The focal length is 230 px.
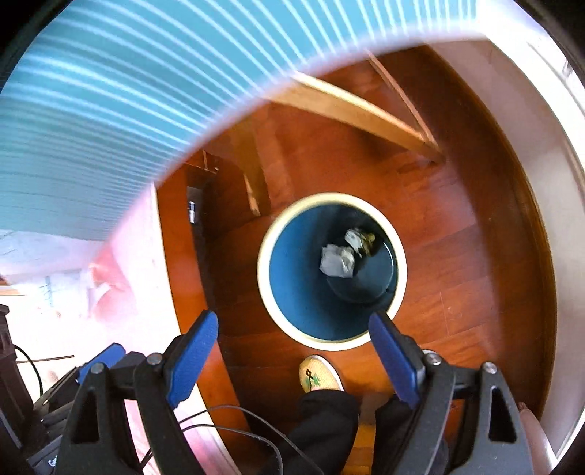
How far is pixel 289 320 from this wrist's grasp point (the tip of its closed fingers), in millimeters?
253

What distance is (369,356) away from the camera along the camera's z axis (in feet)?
1.739

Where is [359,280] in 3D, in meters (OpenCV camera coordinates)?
(0.163, 0.071, 0.532)

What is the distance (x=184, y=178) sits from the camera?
0.655 metres

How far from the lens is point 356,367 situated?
21.37 inches

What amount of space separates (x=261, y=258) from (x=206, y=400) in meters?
0.411

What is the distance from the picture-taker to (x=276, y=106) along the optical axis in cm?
68.0

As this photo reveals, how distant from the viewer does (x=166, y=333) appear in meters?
0.432

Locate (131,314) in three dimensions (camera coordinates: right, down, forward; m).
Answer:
(-0.339, 0.133, 0.366)

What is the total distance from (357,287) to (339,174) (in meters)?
0.304

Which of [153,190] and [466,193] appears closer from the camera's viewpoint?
[466,193]

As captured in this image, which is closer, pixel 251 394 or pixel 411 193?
pixel 411 193

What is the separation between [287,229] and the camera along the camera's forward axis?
382mm

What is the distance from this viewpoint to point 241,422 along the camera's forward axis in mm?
523

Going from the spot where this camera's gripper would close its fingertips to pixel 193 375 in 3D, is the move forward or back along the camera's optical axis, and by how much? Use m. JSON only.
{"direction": "back", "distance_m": 0.046}

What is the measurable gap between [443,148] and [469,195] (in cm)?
13.9

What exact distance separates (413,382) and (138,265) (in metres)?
0.539

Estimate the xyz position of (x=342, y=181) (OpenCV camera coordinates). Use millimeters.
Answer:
(134, -189, 575)

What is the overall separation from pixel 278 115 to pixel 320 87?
570 mm

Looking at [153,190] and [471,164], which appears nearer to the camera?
[471,164]

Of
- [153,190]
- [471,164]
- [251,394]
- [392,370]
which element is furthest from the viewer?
[251,394]

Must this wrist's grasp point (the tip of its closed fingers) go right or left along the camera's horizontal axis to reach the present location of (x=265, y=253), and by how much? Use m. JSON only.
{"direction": "left", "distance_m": 0.049}

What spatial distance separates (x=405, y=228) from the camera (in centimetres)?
50.1

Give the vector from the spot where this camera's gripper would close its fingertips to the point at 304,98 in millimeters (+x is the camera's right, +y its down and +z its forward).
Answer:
(11, -204, 74)

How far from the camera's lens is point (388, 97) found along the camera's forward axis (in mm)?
499

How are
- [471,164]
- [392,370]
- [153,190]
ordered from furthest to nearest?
[153,190] > [471,164] > [392,370]

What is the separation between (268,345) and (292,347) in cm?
8.9
